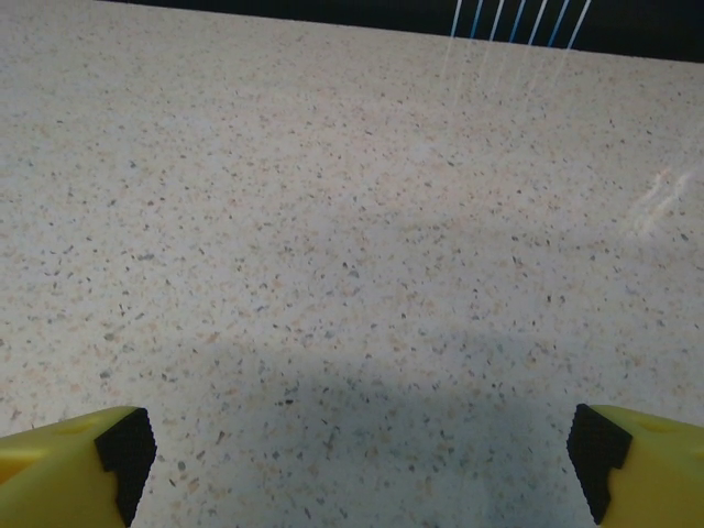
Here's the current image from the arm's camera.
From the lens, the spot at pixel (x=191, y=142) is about 26.6 cm away.
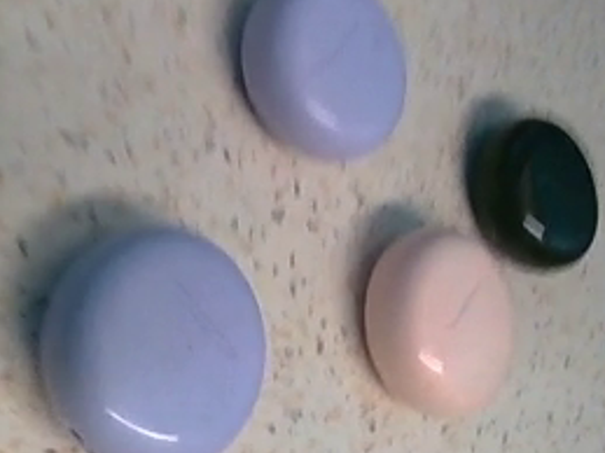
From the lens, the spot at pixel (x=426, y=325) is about 23.4 cm away.
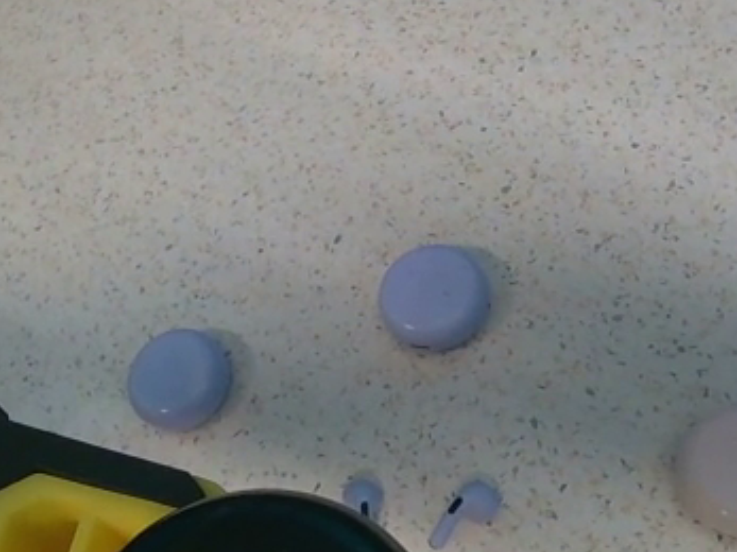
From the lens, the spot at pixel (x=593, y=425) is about 33.6 cm away.
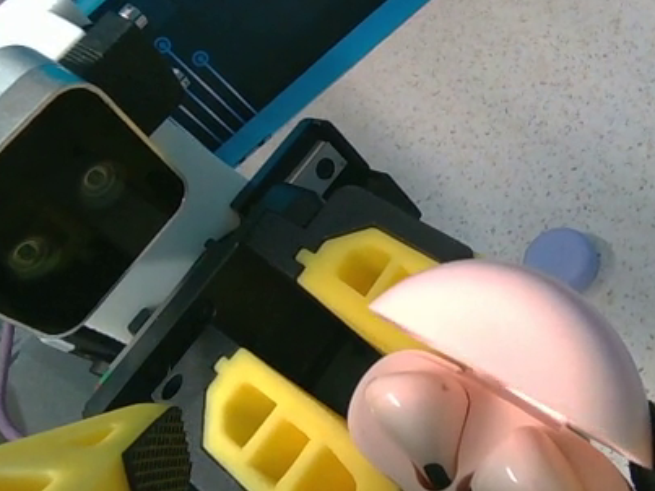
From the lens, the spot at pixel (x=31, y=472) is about 7.6 cm away.
